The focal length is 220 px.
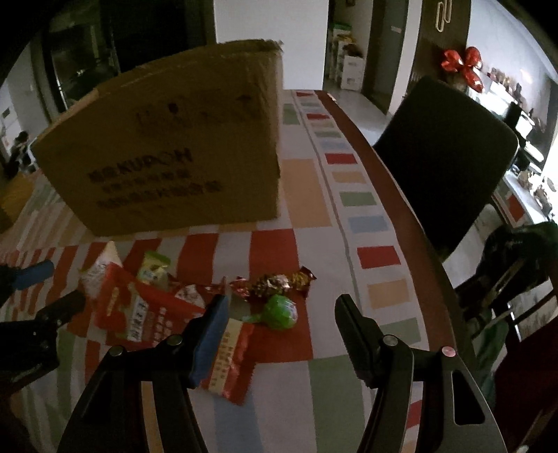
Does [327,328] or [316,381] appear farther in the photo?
[327,328]

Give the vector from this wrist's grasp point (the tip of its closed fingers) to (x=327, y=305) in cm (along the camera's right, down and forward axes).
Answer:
(3.5, 1.5, 3.2)

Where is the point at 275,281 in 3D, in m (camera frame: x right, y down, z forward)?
(-0.005, 0.030, 0.155)

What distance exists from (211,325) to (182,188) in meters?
0.116

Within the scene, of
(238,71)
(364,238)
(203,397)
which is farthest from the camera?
(364,238)

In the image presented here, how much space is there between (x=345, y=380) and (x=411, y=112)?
0.671 m

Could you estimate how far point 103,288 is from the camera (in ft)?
0.454

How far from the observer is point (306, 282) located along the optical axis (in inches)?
6.39

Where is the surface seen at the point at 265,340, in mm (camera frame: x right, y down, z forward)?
(-12, 74, 145)

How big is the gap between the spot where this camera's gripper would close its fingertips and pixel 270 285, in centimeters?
2.6

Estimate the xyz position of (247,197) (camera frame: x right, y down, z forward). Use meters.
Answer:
(-0.029, -0.035, 0.174)

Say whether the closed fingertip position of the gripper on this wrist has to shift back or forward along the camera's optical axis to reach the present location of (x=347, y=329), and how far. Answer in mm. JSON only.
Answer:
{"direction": "back", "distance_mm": 42}

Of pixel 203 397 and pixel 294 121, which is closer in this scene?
pixel 203 397

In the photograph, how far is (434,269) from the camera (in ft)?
0.574

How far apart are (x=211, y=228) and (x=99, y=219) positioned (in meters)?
0.132

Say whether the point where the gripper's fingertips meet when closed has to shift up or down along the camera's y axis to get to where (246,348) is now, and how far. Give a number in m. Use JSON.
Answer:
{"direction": "down", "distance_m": 0.038}

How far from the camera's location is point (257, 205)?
0.184 meters

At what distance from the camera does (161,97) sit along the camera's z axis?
90 mm

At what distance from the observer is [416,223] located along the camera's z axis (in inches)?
8.13

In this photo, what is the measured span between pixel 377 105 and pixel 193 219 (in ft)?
10.471

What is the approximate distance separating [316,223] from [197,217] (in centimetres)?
11.3

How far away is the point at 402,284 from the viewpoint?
168 millimetres

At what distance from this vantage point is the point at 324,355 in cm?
13.9

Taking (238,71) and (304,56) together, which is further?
(304,56)

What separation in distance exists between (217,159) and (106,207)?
0.130 m

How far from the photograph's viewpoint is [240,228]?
0.201 m

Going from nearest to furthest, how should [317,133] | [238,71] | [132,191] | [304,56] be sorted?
1. [238,71]
2. [132,191]
3. [317,133]
4. [304,56]
